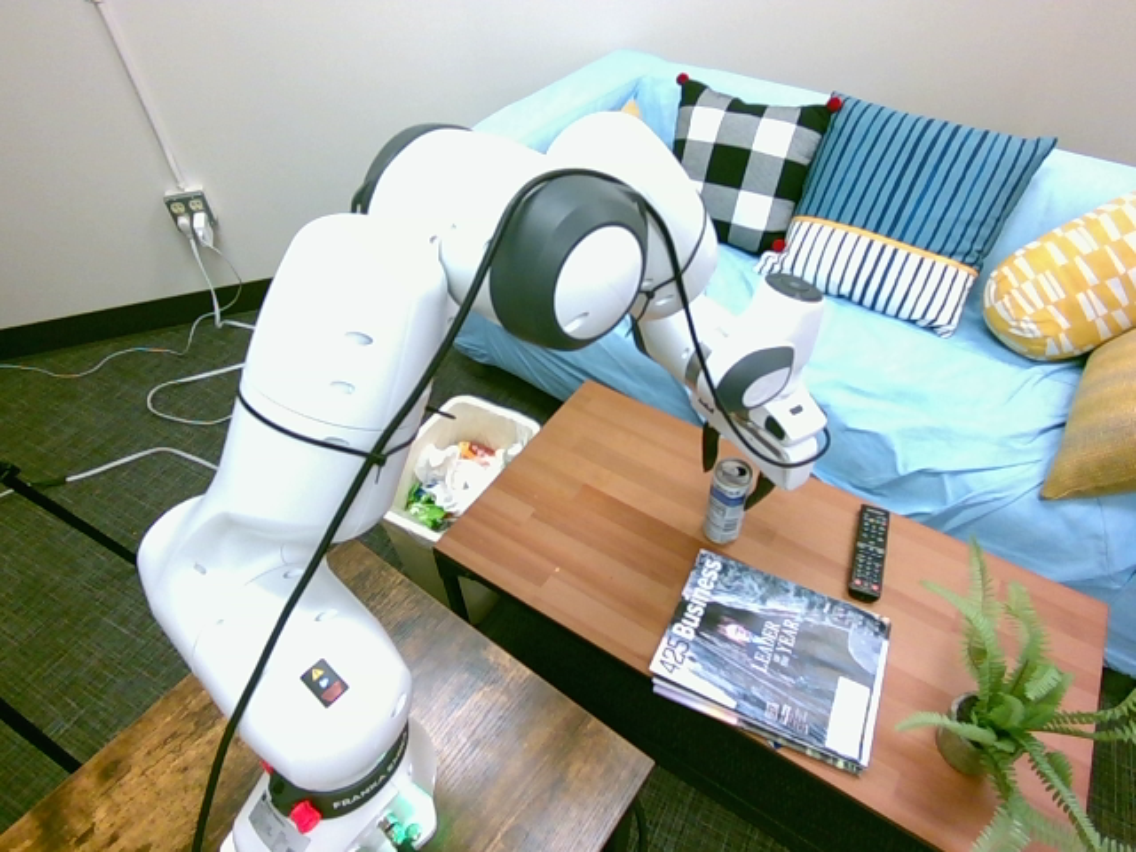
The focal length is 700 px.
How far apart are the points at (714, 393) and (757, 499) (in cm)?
26.9
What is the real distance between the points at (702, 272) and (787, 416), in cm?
33.4
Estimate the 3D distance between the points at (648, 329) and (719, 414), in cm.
21.3
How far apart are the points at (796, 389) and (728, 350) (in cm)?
15.1
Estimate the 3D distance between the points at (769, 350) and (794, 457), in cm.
16.3
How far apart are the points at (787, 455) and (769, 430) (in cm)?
3.7
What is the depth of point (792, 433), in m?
0.825
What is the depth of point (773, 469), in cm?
89.1
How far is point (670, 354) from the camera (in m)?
0.787
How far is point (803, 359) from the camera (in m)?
0.805
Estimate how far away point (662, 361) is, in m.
0.804
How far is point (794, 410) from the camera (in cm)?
84.0
